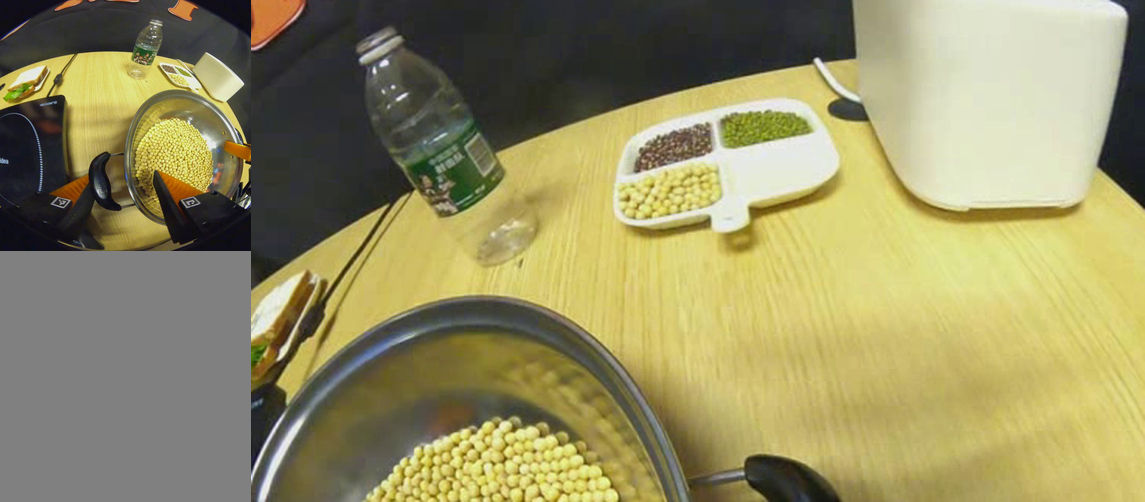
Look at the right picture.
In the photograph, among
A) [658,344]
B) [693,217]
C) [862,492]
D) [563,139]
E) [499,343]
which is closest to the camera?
[862,492]

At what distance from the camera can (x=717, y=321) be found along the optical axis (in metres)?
0.257

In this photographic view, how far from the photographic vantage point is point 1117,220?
0.238 m

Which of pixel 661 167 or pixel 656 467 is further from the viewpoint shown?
pixel 661 167

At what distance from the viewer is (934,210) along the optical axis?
28.3 cm

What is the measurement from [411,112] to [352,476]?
0.252 metres

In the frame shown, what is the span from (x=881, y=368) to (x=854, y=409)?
1.07 inches

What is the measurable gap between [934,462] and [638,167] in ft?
1.035

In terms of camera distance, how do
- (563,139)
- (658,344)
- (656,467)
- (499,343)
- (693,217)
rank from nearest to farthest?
(656,467) → (499,343) → (658,344) → (693,217) → (563,139)

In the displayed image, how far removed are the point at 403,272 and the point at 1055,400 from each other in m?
0.500

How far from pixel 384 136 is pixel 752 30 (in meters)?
0.429

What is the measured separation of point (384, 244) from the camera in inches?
18.85

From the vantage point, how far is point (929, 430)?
176 mm

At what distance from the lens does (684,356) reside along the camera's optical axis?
0.244m

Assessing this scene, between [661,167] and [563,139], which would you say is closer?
[661,167]

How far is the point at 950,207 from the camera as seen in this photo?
0.854ft

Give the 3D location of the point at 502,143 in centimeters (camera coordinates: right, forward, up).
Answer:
(-25.3, 61.1, 16.9)

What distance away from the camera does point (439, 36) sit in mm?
493

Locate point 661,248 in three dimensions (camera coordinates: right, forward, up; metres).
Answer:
(-0.023, 0.318, 0.002)

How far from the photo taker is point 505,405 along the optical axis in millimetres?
225

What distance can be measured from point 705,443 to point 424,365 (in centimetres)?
14.8

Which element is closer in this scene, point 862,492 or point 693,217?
point 862,492

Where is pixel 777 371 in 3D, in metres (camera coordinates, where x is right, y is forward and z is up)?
(0.037, 0.221, -0.062)
